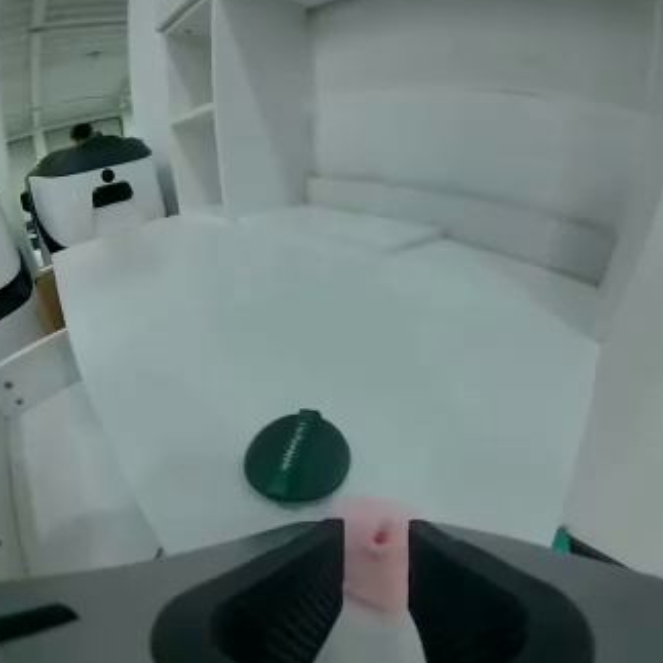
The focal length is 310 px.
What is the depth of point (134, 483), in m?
0.140
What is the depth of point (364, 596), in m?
0.110
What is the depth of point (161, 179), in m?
1.235
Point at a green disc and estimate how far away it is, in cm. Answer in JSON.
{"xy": [296, 454], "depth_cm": 15.0}
